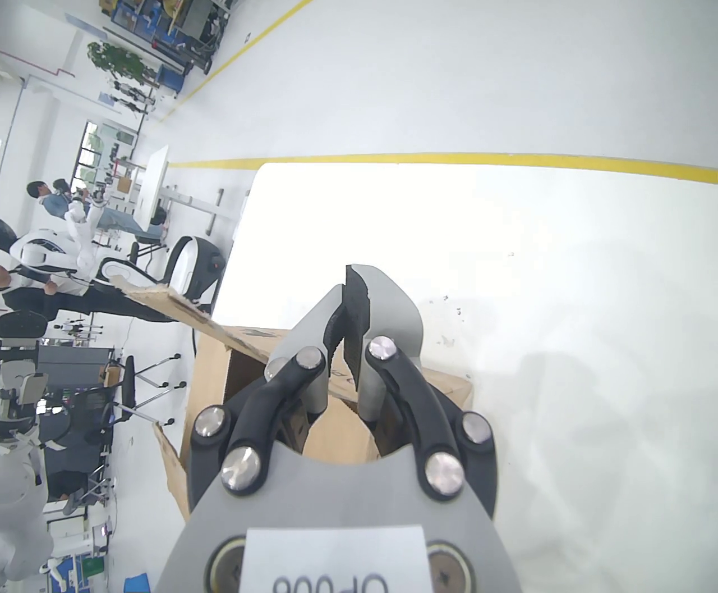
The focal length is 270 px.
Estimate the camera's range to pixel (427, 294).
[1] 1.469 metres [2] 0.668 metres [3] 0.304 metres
3

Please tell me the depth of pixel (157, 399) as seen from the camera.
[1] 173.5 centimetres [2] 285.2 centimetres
2

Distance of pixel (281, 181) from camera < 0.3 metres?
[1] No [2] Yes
1

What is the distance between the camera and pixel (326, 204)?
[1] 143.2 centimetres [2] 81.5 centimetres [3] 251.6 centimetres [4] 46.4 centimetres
4

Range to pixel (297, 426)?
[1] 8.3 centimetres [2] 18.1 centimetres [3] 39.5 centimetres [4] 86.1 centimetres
1

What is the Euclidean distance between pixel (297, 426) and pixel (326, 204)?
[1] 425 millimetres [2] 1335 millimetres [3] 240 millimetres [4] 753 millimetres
1

